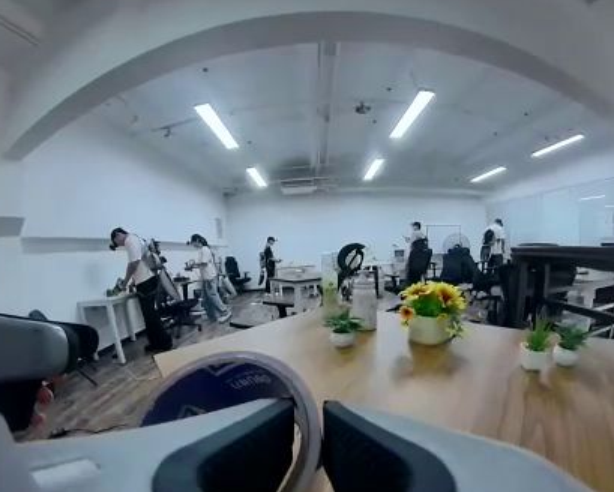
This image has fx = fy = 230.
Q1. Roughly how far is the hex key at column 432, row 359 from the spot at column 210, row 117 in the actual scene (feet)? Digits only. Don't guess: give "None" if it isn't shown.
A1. None

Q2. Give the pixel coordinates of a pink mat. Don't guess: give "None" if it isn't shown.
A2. None

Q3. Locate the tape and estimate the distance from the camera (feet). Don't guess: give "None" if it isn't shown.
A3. column 228, row 371, 0.4ft

